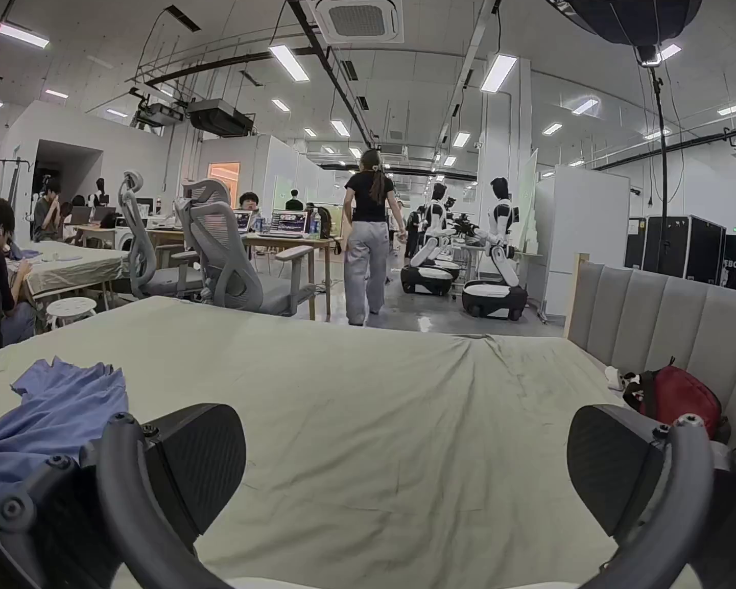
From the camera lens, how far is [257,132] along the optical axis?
22.471ft

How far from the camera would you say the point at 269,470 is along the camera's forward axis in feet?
1.399

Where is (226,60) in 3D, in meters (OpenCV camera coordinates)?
(-2.694, -3.961, 3.634)

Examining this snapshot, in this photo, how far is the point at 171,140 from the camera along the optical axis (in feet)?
19.598

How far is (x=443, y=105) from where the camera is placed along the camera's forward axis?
631.4 cm

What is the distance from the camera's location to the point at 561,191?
99.55 inches

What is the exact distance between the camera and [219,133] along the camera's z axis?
6.136 metres

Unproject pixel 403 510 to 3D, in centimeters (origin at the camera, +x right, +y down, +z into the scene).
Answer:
(4.0, 32.9, 36.4)

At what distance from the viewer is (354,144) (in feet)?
25.038

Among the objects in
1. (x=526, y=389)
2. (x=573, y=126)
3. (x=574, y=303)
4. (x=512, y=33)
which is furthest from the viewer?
(x=573, y=126)

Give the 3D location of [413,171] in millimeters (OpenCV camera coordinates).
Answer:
(1185, -3338, 7347)

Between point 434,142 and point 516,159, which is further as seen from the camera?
point 434,142

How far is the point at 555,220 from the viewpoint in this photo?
2614mm

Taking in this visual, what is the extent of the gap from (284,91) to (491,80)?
549.2 cm

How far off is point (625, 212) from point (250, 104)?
27.729 feet

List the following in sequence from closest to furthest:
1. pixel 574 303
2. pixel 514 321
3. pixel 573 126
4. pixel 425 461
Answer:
pixel 425 461
pixel 574 303
pixel 514 321
pixel 573 126

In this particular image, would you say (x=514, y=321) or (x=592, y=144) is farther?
(x=592, y=144)

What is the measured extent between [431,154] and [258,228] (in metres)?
6.666

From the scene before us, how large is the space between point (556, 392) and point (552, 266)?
103.18 inches

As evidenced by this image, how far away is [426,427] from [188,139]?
28.125 feet

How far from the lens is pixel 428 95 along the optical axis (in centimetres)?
614.4

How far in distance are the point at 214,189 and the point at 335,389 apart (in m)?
0.944

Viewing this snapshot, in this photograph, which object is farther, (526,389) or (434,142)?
(434,142)
